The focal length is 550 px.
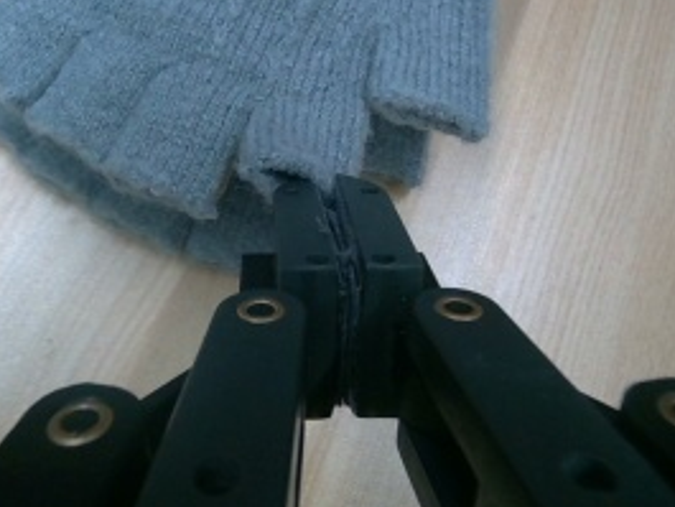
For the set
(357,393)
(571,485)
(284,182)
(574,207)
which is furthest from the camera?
(574,207)

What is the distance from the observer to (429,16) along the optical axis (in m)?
0.133

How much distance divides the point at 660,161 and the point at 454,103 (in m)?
0.089

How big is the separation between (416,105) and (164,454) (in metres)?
0.087

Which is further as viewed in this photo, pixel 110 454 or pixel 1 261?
pixel 1 261

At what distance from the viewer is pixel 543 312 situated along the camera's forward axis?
0.493 feet

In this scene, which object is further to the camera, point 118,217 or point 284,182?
point 118,217

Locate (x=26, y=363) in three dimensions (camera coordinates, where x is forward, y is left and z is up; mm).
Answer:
(124, 73, -26)

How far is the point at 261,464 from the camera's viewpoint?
52 mm

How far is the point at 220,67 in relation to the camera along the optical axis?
12.4cm

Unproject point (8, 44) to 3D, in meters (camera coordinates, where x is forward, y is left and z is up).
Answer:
(0.115, 0.074, 0.047)

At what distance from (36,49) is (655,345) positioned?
171mm

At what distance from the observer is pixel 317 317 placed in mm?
83

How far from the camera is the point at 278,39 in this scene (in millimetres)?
131

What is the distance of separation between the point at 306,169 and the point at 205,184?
0.069ft

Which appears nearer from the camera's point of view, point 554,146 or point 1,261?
point 1,261

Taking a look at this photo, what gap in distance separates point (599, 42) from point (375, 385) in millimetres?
147

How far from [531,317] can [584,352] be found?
1.6 centimetres

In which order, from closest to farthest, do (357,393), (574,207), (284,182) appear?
(357,393) → (284,182) → (574,207)

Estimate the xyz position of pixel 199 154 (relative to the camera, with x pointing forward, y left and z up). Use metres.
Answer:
(0.112, 0.029, 0.021)

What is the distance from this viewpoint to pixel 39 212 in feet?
0.436

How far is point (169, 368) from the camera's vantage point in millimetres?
130

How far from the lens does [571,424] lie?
59mm
